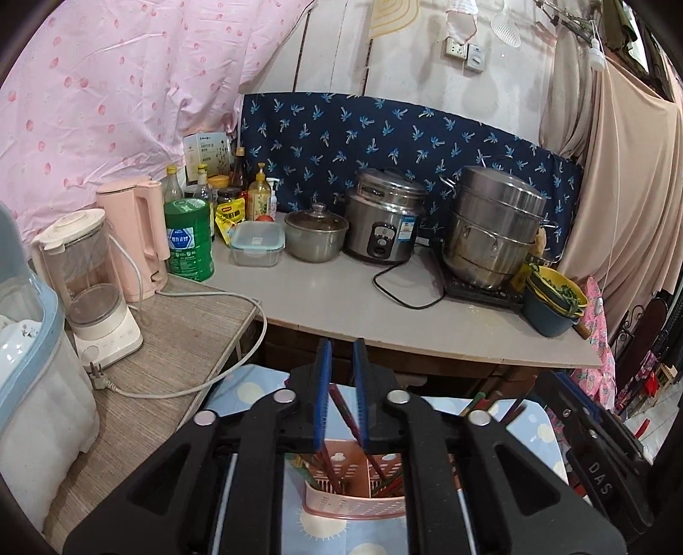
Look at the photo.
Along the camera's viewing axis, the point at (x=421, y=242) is 1019 mm out.
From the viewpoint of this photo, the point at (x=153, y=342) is 364 mm away.
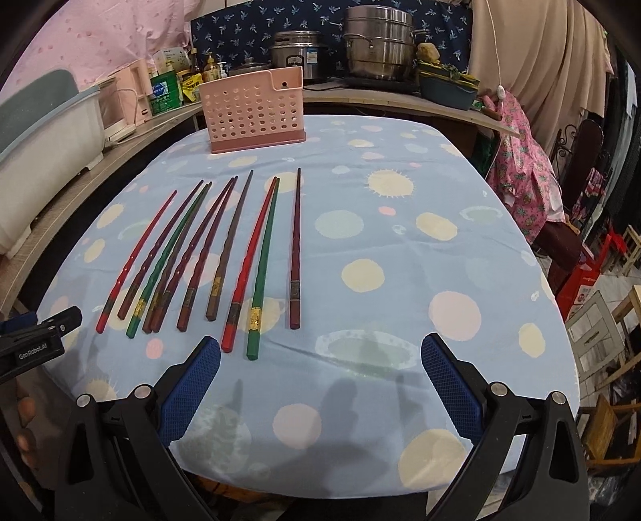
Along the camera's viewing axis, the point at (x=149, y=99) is 569 mm out.
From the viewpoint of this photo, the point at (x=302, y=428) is 129 mm away.
